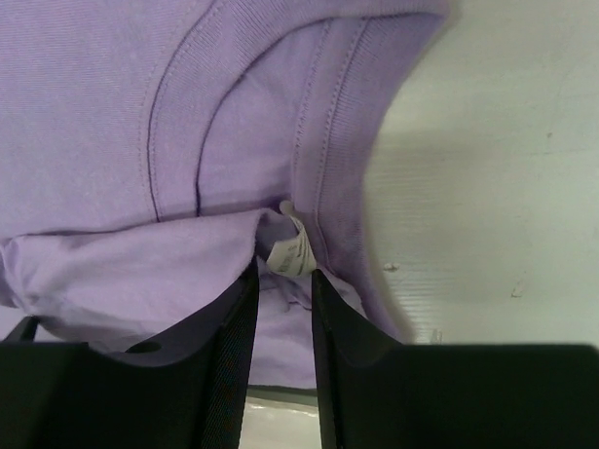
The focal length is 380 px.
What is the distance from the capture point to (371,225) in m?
0.147

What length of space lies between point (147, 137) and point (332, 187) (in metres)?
0.071

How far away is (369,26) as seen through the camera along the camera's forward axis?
0.101 m

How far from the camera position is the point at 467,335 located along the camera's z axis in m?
0.177

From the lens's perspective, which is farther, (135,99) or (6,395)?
(135,99)

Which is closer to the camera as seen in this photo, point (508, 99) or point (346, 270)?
point (508, 99)

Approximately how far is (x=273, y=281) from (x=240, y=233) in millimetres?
33

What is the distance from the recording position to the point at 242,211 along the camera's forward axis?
15.5cm

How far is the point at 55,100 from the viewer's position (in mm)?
141

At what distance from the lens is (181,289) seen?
0.601ft

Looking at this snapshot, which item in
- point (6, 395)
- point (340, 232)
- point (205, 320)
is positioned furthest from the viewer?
point (340, 232)

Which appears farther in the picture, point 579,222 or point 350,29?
point 579,222

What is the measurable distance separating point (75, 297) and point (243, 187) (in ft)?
0.440

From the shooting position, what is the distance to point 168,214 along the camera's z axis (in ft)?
0.540

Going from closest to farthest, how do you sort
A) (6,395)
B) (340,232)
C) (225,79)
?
(6,395) → (225,79) → (340,232)

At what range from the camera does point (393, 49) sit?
10.3cm

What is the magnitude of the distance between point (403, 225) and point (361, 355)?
0.271ft

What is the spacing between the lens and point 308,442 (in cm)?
29.6

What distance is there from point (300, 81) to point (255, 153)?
0.031 meters

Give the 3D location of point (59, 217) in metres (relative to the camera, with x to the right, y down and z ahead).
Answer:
(-0.118, -0.003, 0.186)

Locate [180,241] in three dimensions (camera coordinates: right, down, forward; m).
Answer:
(-0.051, 0.007, 0.162)

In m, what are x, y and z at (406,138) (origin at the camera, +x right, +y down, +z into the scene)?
(0.034, -0.027, 0.122)

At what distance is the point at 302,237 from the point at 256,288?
2.5 centimetres
